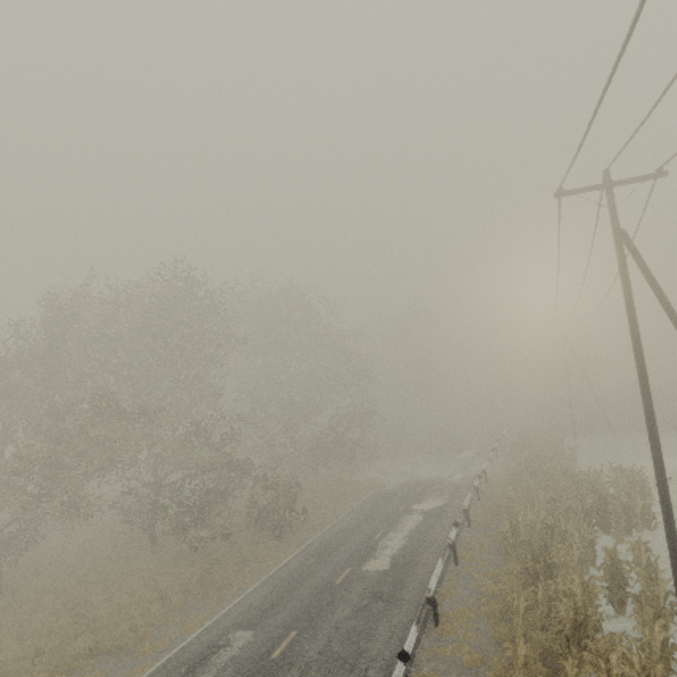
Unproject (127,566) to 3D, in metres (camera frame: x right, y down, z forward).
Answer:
(-10.00, 11.04, 26.99)

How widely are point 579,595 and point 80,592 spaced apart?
69.9 ft

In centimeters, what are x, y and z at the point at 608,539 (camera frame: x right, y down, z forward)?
(1160, 860, 2102)

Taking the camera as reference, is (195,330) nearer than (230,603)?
No

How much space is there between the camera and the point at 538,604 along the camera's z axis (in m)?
15.5

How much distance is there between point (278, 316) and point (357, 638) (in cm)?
2836

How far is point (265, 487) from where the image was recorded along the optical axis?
2937 centimetres

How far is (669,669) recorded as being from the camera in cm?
1098

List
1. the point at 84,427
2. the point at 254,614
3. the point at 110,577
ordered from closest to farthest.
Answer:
the point at 254,614 < the point at 84,427 < the point at 110,577

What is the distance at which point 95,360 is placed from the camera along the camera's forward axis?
27.9m

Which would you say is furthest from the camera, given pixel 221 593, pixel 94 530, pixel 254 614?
pixel 94 530

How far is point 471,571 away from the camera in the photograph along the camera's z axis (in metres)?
18.9

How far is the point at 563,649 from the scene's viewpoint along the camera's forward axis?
1198cm

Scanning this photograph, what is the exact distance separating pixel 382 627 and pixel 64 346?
762 inches

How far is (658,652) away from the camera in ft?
35.9

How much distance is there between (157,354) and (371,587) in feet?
53.2

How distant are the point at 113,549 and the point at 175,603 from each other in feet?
40.6

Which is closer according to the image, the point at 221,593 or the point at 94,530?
the point at 221,593

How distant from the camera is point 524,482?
30533mm

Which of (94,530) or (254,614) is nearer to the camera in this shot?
(254,614)

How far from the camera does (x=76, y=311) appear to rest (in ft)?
90.0
